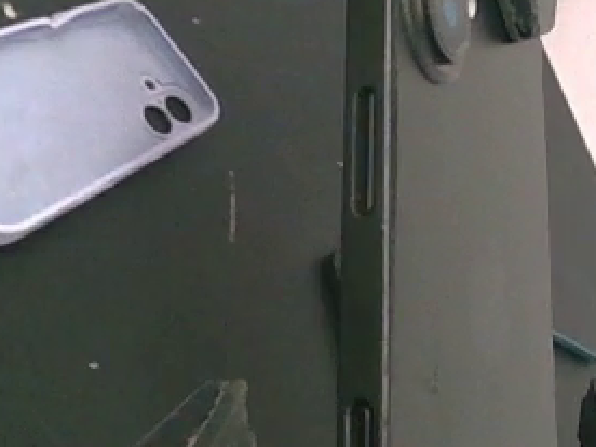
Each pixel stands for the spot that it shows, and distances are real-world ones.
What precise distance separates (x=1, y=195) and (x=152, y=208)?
69mm

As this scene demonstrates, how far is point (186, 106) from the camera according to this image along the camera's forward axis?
0.42 m

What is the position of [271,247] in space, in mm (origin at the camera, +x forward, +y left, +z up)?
(415, 12, -11)

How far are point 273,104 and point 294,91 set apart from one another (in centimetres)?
2.8

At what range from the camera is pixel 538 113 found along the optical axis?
0.17 m

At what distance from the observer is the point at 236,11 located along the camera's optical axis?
1.612ft

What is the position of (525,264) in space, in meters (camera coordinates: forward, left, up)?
(0.154, -0.042, -0.008)

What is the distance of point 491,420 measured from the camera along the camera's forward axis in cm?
13.4

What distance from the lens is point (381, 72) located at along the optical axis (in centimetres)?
11.4

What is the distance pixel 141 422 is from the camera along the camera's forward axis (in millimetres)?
323

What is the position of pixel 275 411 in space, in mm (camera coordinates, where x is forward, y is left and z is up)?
(369, 8, -78)

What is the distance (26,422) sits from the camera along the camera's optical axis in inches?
11.55

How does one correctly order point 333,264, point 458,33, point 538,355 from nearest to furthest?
point 458,33 → point 538,355 → point 333,264

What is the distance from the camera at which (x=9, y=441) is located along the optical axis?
0.29 meters

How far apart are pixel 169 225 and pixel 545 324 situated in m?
0.24

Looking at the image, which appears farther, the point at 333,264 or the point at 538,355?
the point at 333,264

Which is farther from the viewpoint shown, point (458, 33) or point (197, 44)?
point (197, 44)

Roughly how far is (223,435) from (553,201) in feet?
2.13

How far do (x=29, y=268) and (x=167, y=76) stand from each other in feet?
0.45

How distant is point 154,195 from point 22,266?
0.248 feet

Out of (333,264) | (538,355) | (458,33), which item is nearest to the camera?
(458,33)

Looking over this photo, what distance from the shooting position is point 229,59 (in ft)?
1.52
